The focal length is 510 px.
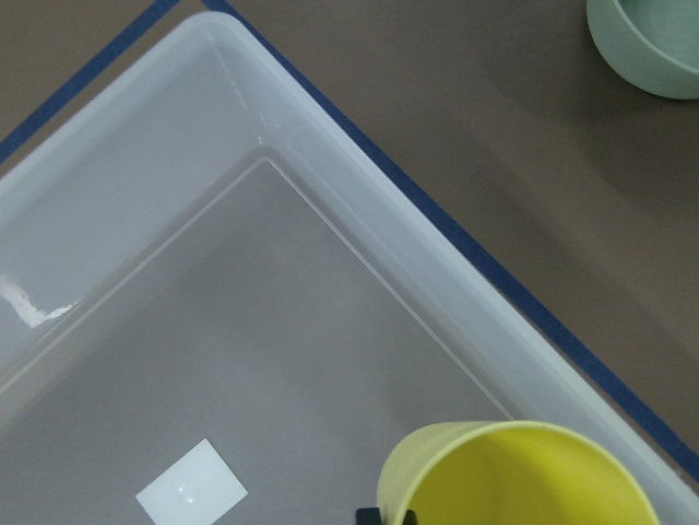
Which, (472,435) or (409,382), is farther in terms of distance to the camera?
(409,382)

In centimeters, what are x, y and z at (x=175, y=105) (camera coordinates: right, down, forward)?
(-6.8, -6.2, 19.8)

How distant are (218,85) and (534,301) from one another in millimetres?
182

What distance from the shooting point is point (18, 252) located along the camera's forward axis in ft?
0.662

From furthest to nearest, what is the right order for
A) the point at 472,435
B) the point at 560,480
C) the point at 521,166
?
the point at 521,166
the point at 560,480
the point at 472,435

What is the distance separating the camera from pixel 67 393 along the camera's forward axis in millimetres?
259

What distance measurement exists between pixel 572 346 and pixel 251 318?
16.5cm

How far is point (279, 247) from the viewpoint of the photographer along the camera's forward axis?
0.266 meters

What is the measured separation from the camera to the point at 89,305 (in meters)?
0.264

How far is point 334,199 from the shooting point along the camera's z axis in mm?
262

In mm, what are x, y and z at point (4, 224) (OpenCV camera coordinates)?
(-124, -14, 181)

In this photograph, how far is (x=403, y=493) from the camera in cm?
15.5

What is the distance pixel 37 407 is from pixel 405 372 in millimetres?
189

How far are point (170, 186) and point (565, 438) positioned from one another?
0.202 meters

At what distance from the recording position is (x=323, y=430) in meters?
0.254

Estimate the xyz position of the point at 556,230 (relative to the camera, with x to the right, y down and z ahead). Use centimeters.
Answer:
(10.8, -1.8, 26.4)

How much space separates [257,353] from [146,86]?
137 millimetres

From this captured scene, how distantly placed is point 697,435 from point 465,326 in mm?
136

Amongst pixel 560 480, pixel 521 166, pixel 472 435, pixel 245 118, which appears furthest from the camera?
pixel 521 166

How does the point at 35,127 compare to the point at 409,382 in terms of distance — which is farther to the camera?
the point at 35,127

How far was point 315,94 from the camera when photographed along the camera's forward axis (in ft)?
0.906

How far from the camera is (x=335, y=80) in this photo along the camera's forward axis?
0.277 meters

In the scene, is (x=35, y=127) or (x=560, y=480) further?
(x=35, y=127)
